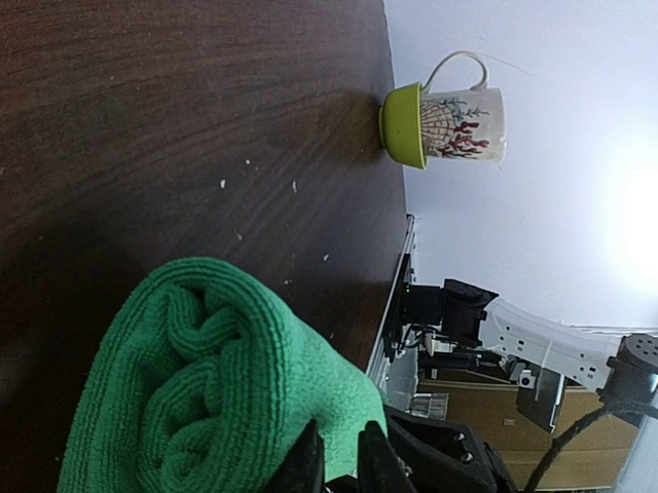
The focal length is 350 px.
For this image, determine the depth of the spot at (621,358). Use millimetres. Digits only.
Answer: 293
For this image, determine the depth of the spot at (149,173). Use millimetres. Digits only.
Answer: 99
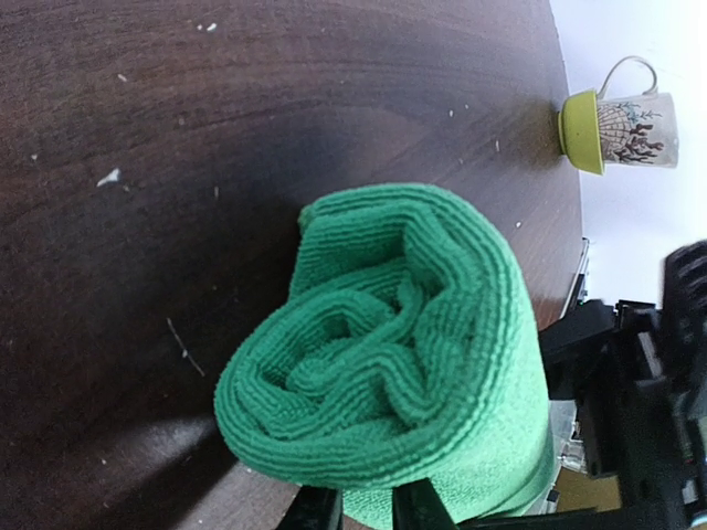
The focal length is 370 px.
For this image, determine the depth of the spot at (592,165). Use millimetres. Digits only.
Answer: 371
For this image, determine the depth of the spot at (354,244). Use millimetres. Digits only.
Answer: 88
